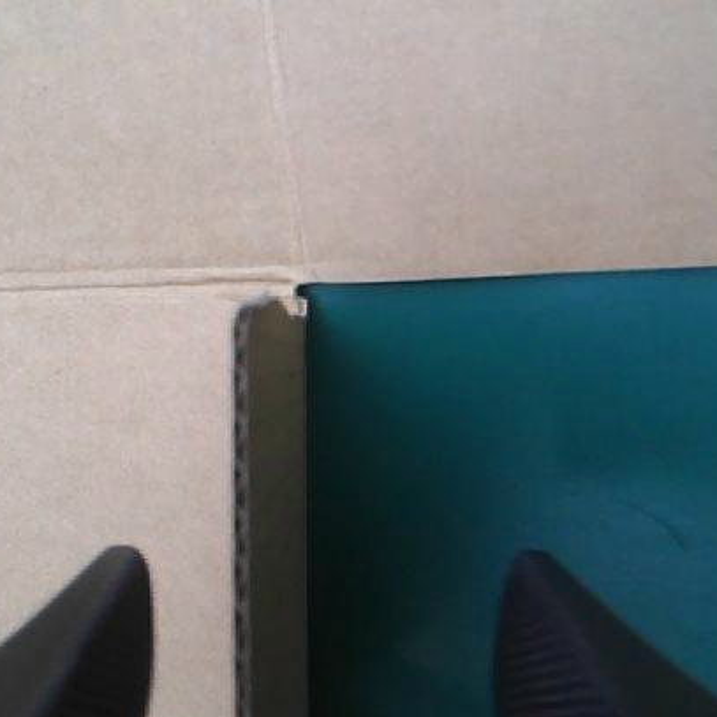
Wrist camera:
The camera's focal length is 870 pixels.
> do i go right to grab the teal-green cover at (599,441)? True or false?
true
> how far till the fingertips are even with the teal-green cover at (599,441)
1.3 inches
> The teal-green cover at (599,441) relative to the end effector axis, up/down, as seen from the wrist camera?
up 0.4 inches
